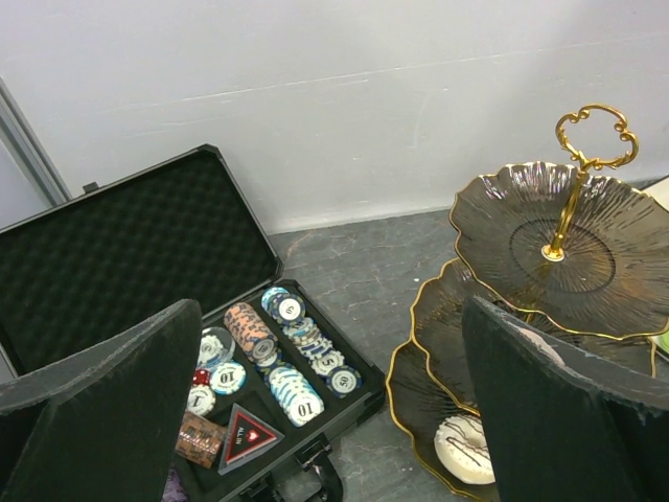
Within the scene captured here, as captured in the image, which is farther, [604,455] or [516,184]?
[516,184]

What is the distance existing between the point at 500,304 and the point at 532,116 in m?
0.511

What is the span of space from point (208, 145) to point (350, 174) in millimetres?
232

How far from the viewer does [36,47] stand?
1.874ft

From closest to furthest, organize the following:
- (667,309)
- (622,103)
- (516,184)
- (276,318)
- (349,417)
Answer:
(667,309) → (516,184) → (349,417) → (276,318) → (622,103)

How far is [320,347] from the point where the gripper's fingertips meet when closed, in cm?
39.0

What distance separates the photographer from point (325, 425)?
0.457 m

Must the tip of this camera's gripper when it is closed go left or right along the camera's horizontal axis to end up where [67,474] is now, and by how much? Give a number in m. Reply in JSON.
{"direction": "left", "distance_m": 0.043}

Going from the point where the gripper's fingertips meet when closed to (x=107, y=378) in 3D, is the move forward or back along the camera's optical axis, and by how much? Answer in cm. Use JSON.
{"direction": "back", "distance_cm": 6.2}

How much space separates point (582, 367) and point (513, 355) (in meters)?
0.019

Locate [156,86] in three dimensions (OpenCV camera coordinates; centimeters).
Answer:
(-24.5, -22.6, 61.8)

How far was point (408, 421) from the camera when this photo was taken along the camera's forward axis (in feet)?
1.515

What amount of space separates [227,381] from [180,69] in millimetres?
412

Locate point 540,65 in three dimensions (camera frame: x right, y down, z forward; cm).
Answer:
(29.7, -26.7, 64.8)

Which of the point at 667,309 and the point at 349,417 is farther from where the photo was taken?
the point at 349,417

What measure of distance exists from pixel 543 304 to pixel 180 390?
24.0 centimetres

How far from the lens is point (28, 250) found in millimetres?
538

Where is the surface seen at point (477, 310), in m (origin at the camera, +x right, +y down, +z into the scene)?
(0.042, 0.017, 0.133)

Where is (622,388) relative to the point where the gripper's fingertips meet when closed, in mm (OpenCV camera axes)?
(50, 4, -75)

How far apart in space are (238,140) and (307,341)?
12.99 inches

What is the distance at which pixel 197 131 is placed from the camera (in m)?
0.666

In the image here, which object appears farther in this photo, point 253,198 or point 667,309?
point 253,198

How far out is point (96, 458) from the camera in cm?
8.4

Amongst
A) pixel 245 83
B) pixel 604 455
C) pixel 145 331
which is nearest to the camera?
pixel 604 455

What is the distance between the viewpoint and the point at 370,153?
0.714 meters

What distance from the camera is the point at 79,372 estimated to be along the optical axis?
0.086 metres

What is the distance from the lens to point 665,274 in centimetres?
30.3
